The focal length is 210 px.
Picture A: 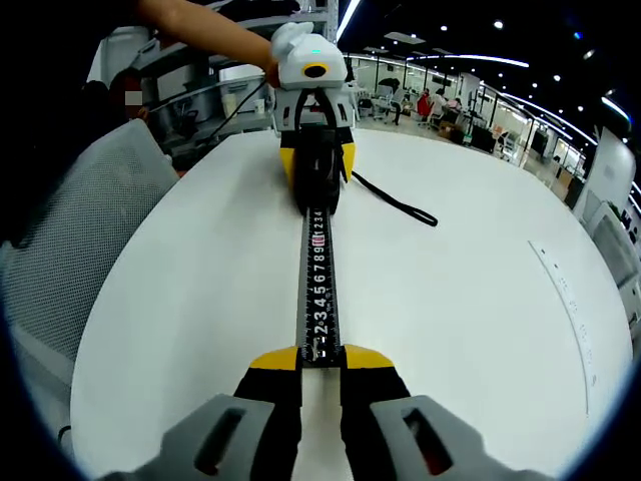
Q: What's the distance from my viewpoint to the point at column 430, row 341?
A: about 13.0 cm
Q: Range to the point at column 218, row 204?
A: about 24.4 cm
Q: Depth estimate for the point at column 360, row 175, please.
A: about 28.0 cm
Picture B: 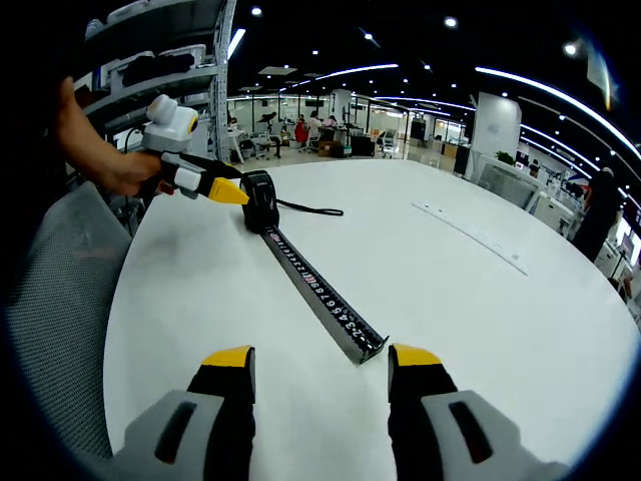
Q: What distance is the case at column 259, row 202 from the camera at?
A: about 29.0 cm
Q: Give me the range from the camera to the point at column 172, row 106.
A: about 17.1 cm
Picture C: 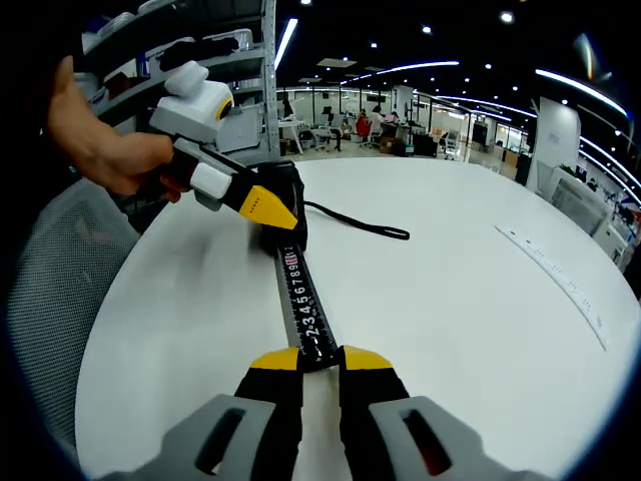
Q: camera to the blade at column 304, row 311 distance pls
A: about 14.2 cm
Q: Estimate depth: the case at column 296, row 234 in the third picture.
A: about 20.2 cm
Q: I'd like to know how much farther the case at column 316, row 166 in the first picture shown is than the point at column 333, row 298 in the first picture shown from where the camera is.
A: about 4.6 cm
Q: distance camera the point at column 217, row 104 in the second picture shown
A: about 80.2 cm
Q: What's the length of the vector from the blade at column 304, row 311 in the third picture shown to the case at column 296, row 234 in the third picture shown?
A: about 8.4 cm
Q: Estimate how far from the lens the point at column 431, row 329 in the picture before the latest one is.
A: about 17.8 cm
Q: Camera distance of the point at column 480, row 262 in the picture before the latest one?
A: about 27.1 cm
